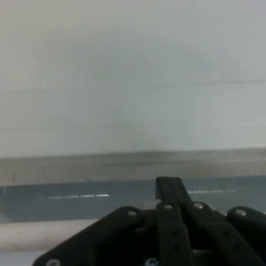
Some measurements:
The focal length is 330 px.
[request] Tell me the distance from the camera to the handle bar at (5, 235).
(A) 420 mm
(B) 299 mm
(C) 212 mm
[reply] C
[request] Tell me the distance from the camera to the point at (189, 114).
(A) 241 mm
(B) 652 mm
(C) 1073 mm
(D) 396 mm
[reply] A
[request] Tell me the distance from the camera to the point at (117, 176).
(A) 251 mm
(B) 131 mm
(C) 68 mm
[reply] A
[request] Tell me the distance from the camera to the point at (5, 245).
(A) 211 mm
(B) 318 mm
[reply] A
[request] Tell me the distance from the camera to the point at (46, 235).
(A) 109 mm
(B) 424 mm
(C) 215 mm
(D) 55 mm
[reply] C
